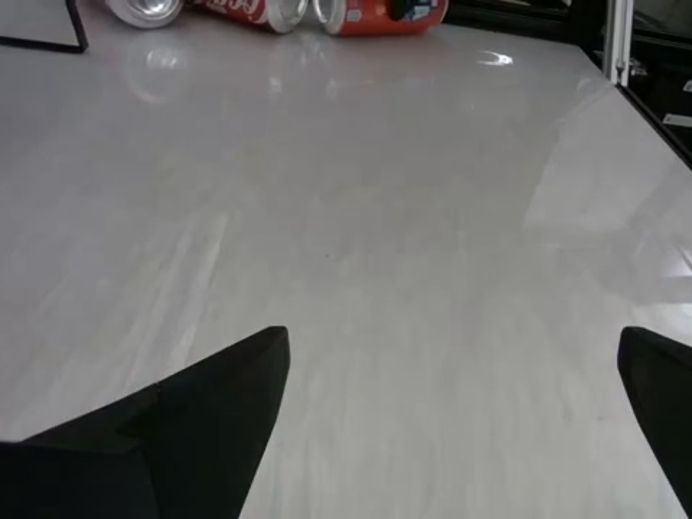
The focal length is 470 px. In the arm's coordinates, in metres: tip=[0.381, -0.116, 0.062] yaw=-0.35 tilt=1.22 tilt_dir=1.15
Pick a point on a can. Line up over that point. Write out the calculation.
Can: at (372, 23)
Where the gripper would land: (399, 476)
Offset right in the picture: about -0.037 m
Offset up in the picture: about 0.410 m
Picture right, in the arm's axes = (cos(yaw), sin(yaw)) = (cos(-0.35), sin(-0.35)) = (0.939, -0.343)
Picture up, in the arm's axes = (-sin(yaw), cos(yaw)) = (0.343, 0.939)
Move = offset right * picture right + offset up * picture up = -0.037 * (0.939, -0.343) + 0.410 * (0.343, 0.939) = (0.106, 0.398) m
Goal = tip + move = (0.381, -0.116) + (0.106, 0.398) = (0.487, 0.282) m
Length of the move = sqrt(0.106^2 + 0.398^2) = 0.412 m
Lined up before moving (within 0.02 m)? 0.412 >= 0.02, so no
